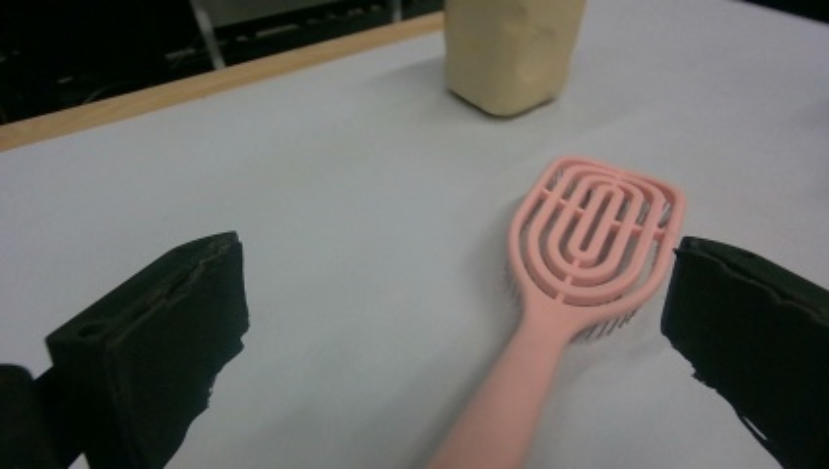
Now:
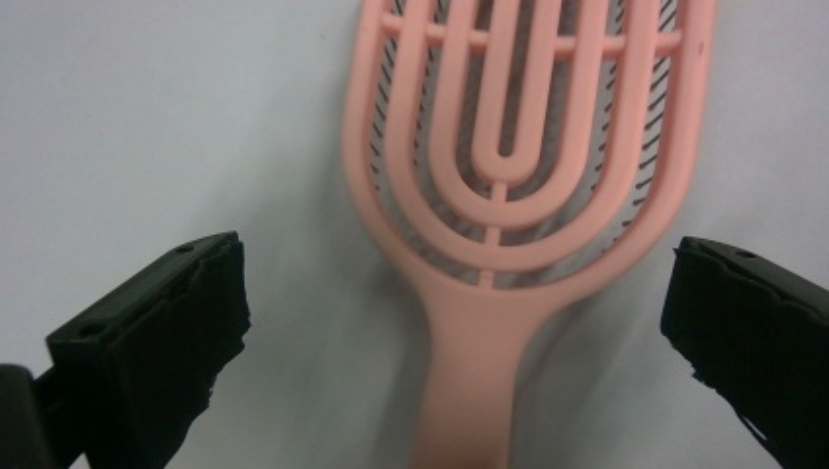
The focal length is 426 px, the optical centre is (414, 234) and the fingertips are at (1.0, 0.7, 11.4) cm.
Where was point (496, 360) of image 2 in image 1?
[556, 334]
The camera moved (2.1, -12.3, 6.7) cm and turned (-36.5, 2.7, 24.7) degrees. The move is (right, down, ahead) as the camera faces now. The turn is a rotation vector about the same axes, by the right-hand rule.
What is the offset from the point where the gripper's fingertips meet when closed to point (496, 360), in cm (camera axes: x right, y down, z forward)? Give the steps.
Same point in image 1: (556, 334)
Lens distortion: small
Corrected for the turn = (556, 334) rotated by (36.5, -2.7, -24.7) degrees = (516, -14)
Disparity in y = -14 − 360 = -374 px
Pixels from centre = -14 − 234 = -248 px
Depth = (focal length × move down − pixels from centre × move ahead) / disparity = (426 × (-12.3) − (-248) × 6.7) / (-374) = (-5239.8 − (-1661.6)) / (-374) = -3578.2 / (-374) = 9.6 cm
Right of the camera = (x − centre x) × depth / focal length = (496 − 414) × 9.6 / 426 = 1.8 cm
Down from the camera = (y − centre y) × depth / focal length = (360 − 234) × 9.6 / 426 = 2.8 cm
From the fingertips = (right, down, depth) − fingertips = (1.8, 2.8, 9.6) − (1.0, 0.7, 11.4) = (0.8, 2.1, -1.8) cm
If I closed now, would that point be between the fingertips? maybe
